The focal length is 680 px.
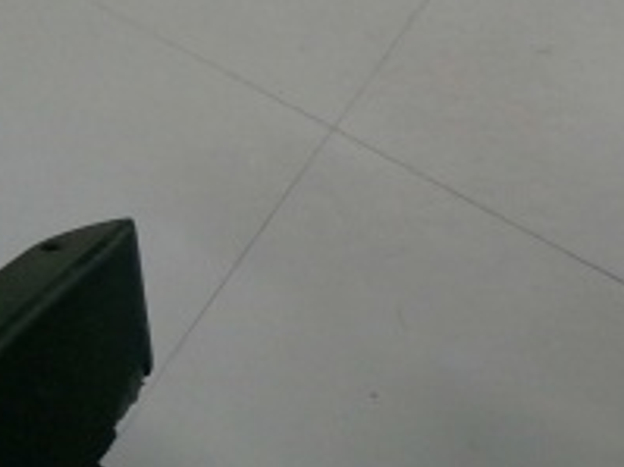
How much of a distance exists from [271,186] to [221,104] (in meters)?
0.033

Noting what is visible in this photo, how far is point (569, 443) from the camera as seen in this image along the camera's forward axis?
0.528 feet

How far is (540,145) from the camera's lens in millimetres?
187

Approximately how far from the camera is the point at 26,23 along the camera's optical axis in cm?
24.1

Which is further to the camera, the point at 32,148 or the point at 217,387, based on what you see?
the point at 32,148

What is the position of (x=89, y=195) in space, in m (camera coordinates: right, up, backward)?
(-0.065, 0.011, -0.214)

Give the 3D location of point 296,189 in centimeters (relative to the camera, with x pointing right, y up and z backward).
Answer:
(-0.4, 1.3, -20.0)

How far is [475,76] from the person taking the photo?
199mm

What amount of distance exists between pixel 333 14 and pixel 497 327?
4.40 inches

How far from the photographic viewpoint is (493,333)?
0.569 feet

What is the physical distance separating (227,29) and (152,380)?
0.111 meters

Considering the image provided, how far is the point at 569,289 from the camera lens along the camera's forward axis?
173 millimetres

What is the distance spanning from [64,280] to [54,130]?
0.517ft

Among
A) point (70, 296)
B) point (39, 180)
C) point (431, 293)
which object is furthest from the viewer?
point (39, 180)

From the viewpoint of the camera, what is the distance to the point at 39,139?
0.224 m

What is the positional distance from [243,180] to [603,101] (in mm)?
108

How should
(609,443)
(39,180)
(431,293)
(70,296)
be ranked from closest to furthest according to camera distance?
(70,296), (609,443), (431,293), (39,180)

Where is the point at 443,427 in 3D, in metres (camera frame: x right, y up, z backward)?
(0.033, -0.049, -0.169)

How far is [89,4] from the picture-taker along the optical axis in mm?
239

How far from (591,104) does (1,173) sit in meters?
0.178

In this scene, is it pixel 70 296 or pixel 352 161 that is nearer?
pixel 70 296

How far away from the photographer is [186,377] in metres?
0.189

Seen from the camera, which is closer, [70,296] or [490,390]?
[70,296]
